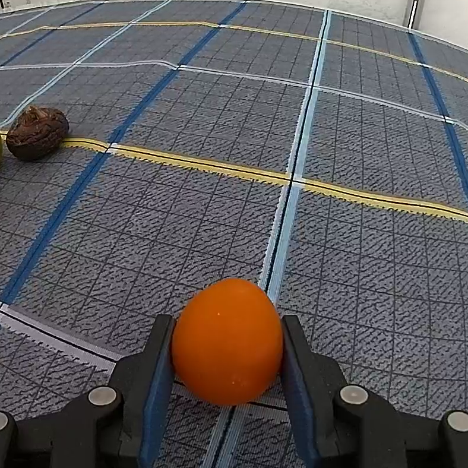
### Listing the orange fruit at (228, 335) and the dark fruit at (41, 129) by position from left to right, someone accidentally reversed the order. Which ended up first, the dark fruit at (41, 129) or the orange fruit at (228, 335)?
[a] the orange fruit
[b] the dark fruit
[a] the orange fruit

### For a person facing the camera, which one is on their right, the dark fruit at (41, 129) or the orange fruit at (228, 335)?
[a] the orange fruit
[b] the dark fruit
[b] the dark fruit

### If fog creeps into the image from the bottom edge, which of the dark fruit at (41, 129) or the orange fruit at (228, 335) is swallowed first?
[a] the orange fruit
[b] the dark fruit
[a] the orange fruit

